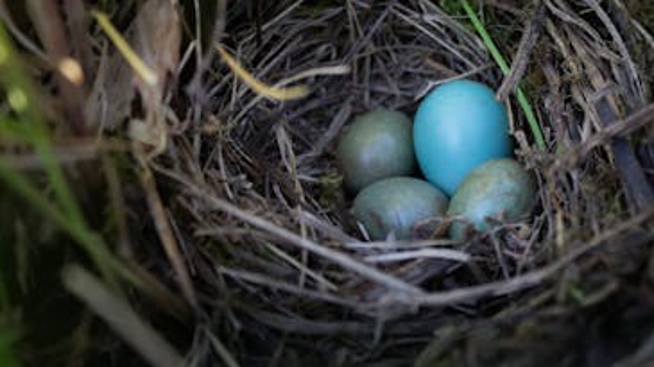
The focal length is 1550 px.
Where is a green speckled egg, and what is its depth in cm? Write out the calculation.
Position in the image: (398, 206)
Opposite edges: (353, 213), (445, 197)
Span in pixels = sqrt((445 - 353)^2 + (213 - 197)^2) = 93 px
True span: about 1.9 cm
Depth = focal length * true span / span in pixels = 1550 * 1.9 / 93 = 31.7 cm
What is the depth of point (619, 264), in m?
0.268
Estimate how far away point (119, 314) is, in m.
0.256
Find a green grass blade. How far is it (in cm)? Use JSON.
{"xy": [506, 72], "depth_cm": 33.8}
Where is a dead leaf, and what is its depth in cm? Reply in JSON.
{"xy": [146, 58], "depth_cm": 29.4}
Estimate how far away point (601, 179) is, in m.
0.302
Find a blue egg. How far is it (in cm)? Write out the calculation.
Position in the image: (459, 133)
Opposite edges: (430, 181), (486, 86)
Span in pixels = sqrt((486 - 430)^2 + (181 - 86)^2) = 110 px
True span: about 2.3 cm
Depth = focal length * true span / span in pixels = 1550 * 2.3 / 110 = 32.4 cm
